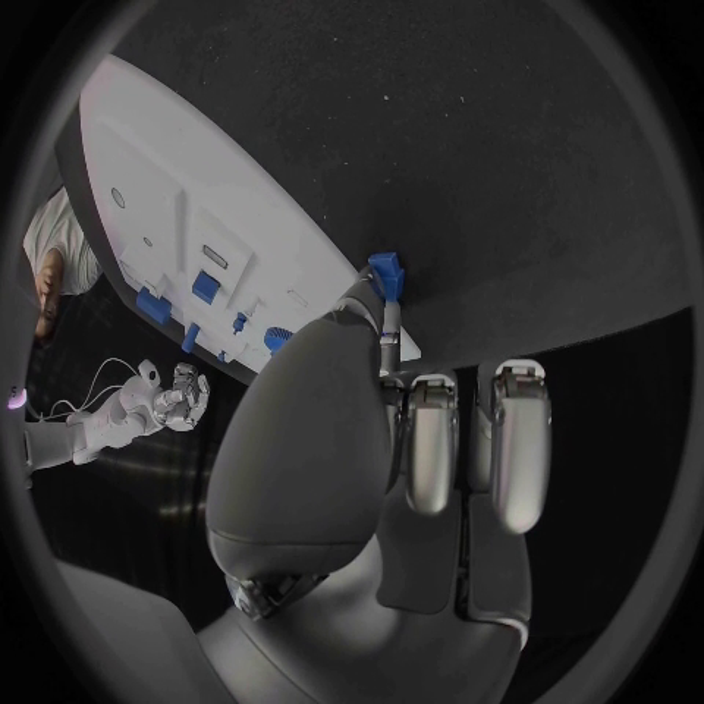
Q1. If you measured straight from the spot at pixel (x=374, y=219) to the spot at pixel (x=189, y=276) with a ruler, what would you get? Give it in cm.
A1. 20.3 centimeters

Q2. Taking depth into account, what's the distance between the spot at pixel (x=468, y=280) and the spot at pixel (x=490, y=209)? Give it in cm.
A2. 4.5 centimeters

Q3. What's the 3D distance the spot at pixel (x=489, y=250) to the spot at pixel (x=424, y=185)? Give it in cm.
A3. 5.0 centimeters

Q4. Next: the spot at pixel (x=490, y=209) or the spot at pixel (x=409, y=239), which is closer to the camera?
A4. the spot at pixel (x=490, y=209)

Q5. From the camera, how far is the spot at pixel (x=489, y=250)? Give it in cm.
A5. 9.4 centimeters

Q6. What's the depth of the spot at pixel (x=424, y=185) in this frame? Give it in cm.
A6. 8.0 centimeters

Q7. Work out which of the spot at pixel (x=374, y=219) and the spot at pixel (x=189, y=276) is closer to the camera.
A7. the spot at pixel (x=374, y=219)

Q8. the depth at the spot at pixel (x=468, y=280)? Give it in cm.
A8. 11.5 centimeters

